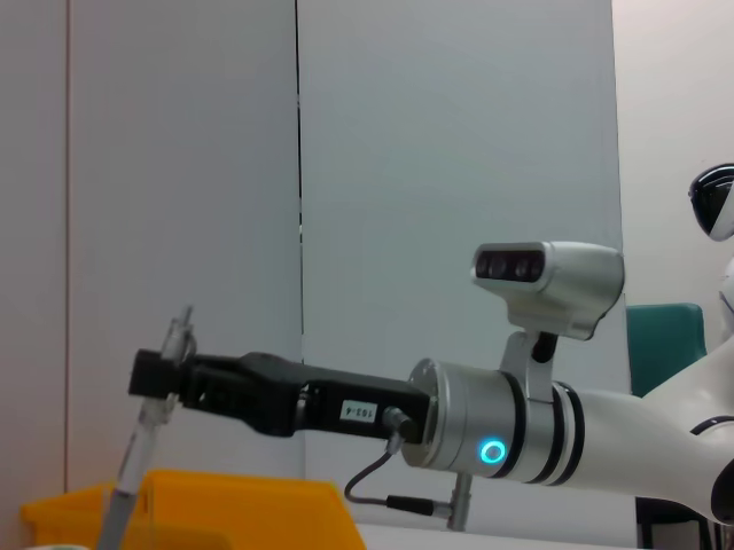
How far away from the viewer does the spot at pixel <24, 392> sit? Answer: Roughly 50.9 centimetres.
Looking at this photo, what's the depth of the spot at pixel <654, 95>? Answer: Roughly 244.2 centimetres.
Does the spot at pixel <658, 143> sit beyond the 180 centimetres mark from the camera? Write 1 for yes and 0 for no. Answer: 1
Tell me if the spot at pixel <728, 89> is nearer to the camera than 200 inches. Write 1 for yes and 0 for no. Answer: 1
